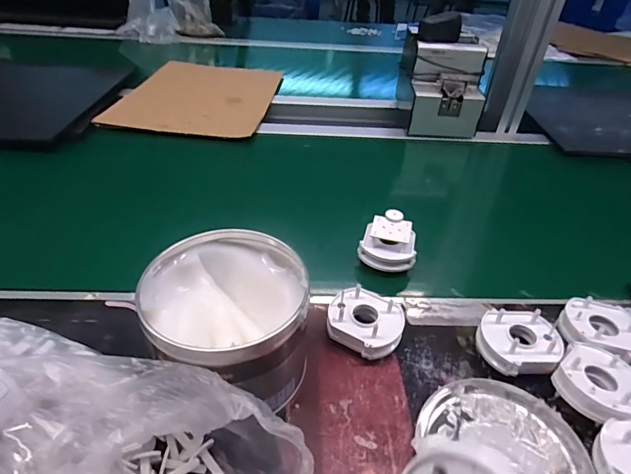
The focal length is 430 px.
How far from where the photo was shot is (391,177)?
0.837 m

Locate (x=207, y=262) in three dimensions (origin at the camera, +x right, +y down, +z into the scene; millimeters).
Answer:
(-94, 22, 374)

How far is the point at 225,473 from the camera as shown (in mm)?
317

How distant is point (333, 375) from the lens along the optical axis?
384 mm

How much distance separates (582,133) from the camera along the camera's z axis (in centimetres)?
80.8

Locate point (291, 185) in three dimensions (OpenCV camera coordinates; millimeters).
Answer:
(-44, -94, 790)

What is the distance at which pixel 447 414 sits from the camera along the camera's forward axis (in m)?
0.361

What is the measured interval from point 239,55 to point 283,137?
3.098ft

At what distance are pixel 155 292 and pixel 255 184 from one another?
18.84 inches

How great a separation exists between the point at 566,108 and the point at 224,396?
935 mm

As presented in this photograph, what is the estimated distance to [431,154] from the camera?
82.2 centimetres

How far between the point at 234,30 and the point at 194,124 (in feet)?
2.934

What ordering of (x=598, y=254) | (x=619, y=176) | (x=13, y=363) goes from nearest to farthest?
(x=13, y=363) → (x=619, y=176) → (x=598, y=254)

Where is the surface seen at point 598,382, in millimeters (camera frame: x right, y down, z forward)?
(241, 123, 366)

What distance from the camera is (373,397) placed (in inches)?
14.59

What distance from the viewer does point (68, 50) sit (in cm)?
122.5

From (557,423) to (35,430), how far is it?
0.375m

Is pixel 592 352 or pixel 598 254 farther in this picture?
pixel 598 254

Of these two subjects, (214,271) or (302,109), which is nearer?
(214,271)

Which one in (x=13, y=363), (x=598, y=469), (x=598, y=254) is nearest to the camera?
(x=13, y=363)

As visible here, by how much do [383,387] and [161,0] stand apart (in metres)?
1.306

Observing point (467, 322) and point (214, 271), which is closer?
point (214, 271)

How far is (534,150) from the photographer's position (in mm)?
833
